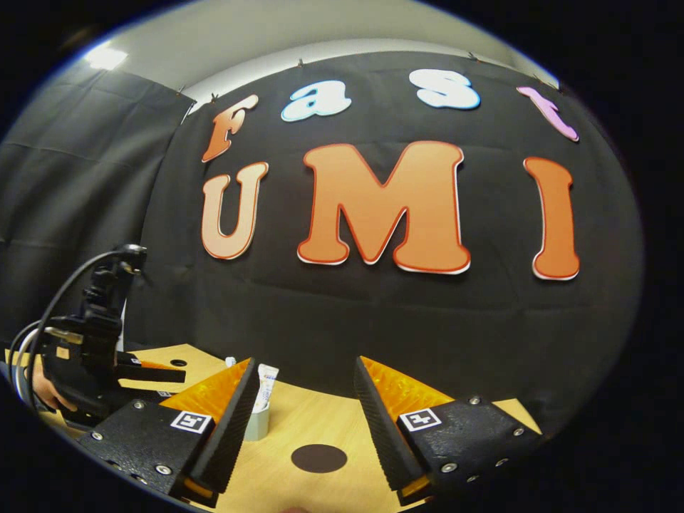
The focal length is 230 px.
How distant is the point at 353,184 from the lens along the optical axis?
457 mm

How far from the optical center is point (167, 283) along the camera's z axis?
2.078 ft

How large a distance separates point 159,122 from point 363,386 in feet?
4.103

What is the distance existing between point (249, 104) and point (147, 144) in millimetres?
486

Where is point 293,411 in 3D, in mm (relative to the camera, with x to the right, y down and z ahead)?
(-86, 370, 370)

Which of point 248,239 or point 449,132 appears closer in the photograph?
point 449,132

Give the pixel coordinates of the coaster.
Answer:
(318, 458)

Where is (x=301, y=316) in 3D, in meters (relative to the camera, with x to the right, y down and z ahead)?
(-0.088, 0.153, 0.488)

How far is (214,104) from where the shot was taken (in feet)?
2.497

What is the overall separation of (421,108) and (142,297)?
44.10 inches

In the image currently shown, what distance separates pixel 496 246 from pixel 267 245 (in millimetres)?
500

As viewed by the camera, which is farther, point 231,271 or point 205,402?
point 231,271

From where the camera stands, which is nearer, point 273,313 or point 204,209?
point 273,313

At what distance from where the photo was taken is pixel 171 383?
1.139ft

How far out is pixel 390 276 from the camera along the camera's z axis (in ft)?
1.395

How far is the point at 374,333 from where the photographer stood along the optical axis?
0.431 meters

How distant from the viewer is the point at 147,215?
0.636 m

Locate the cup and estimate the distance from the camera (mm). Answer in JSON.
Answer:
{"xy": [257, 422], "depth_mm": 234}

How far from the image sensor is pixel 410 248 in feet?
1.347
